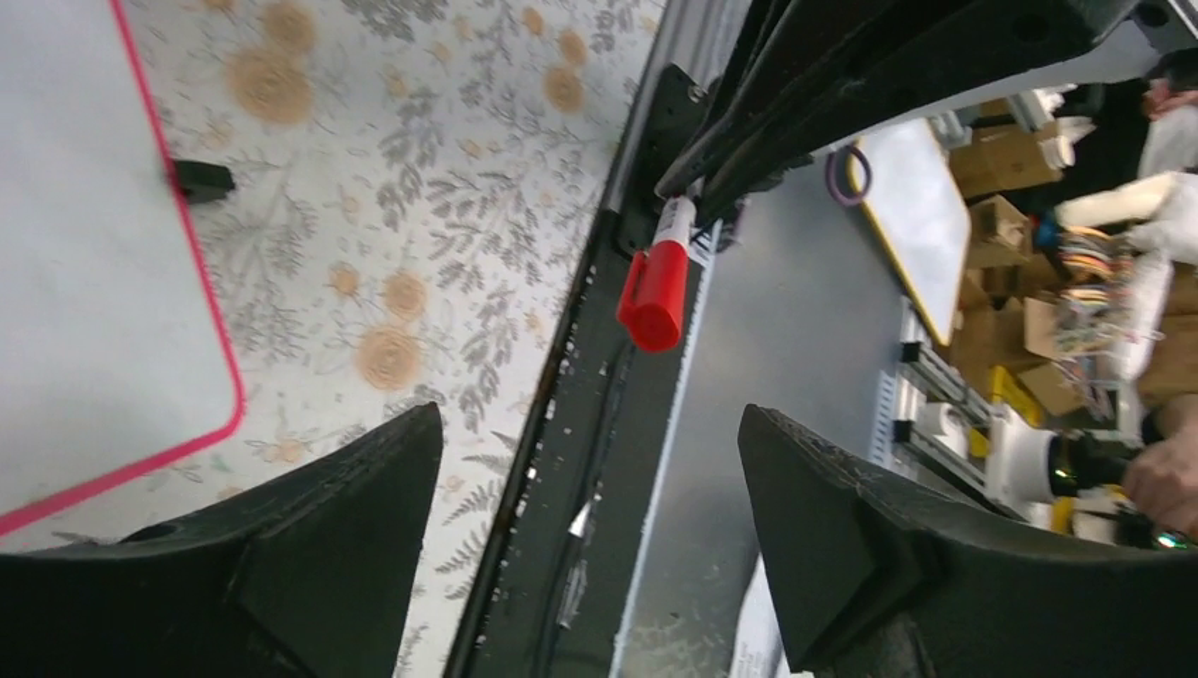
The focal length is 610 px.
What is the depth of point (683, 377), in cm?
54.3
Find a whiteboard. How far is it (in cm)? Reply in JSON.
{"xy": [117, 382], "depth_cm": 23.5}
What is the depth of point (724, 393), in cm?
57.6
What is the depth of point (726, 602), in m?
0.552
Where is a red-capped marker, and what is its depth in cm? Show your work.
Location: (654, 286)
Endpoints: (631, 270), (686, 277)
Apparent span = sqrt((686 - 631)^2 + (277 - 270)^2) = 55 px
Actual span: about 1.4 cm
Distance = focal length * actual span / apparent span = 610 * 1.4 / 55 = 15.5 cm
